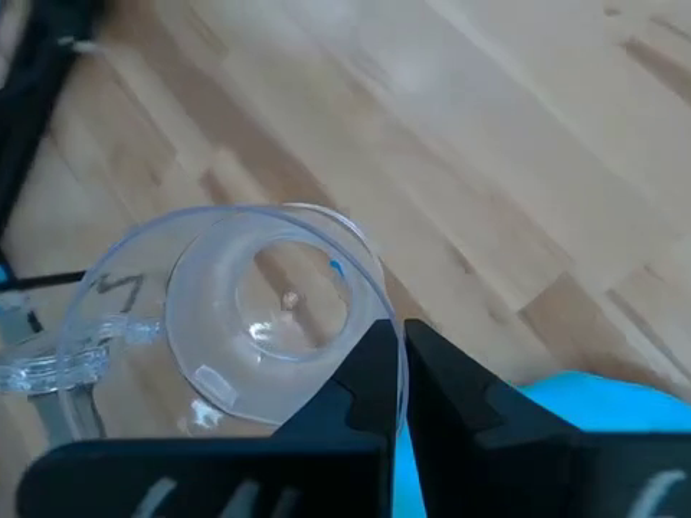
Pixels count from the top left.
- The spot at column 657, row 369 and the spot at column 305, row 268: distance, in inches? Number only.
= 8.7
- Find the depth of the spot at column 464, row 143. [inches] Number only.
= 11.1
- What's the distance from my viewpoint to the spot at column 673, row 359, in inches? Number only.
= 9.1
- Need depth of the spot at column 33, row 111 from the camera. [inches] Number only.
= 20.6
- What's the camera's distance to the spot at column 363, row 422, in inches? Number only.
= 2.4
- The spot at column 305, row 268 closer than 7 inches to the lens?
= No.
